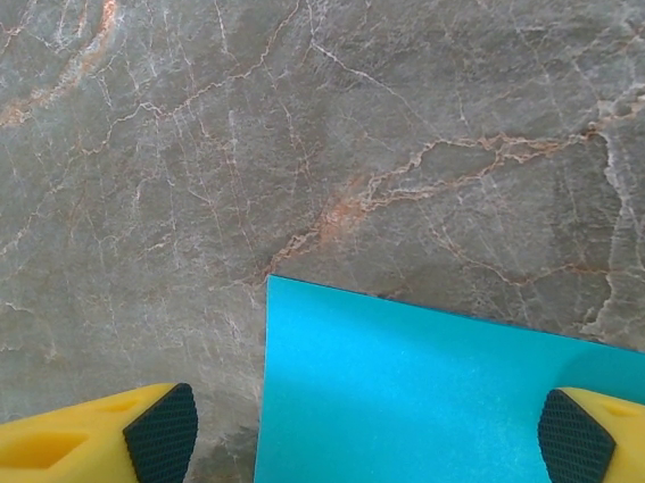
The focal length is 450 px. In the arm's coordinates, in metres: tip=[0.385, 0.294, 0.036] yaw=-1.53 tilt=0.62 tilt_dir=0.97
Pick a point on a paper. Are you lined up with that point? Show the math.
Paper: at (403, 407)
Where the gripper would land if lowered straight down: (406, 376)
Gap right in the picture: about -0.001 m
Gap up in the picture: about -0.008 m
Picture right, in the arm's axes = (cos(yaw), sin(yaw)) = (cos(-1.53), sin(-1.53)) = (0.041, -0.999)
Picture up, in the arm's axes = (-sin(yaw), cos(yaw)) = (0.999, 0.041)
Move = gap right * picture right + gap up * picture up = -0.001 * (0.041, -0.999) + (-0.008) * (0.999, 0.041) = (-0.008, 0.001) m
New position = tip + move = (0.385, 0.294) + (-0.008, 0.001) = (0.377, 0.295) m
Distance to move = sqrt((-0.008)^2 + 0.001^2) = 0.008 m
Lined up (within 0.02 m)? 0.008 < 0.02, so yes
